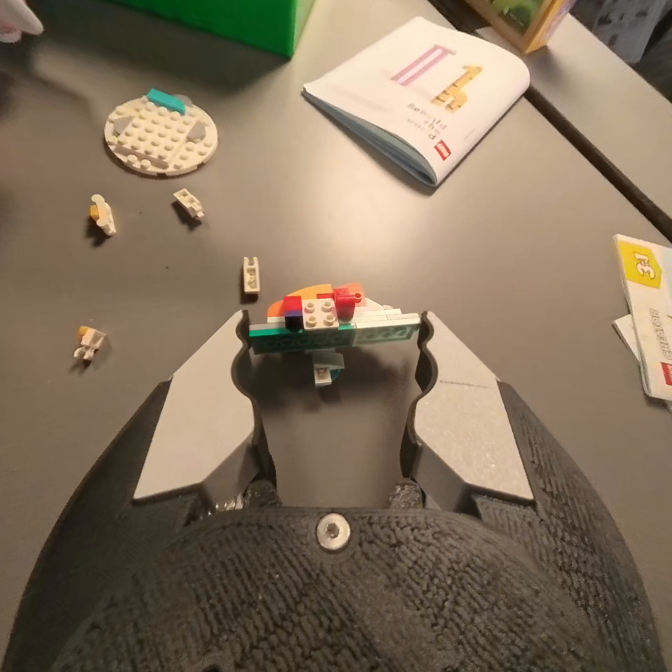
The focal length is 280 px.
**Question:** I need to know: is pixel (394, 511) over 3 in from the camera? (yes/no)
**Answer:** No.

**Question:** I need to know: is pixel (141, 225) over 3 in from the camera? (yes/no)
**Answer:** Yes.

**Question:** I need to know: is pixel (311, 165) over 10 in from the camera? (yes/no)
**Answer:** No.

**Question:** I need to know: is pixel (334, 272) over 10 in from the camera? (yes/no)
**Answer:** No.

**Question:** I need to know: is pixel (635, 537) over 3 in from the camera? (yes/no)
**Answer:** Yes.

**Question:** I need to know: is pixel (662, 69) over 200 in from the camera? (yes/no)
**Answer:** No.

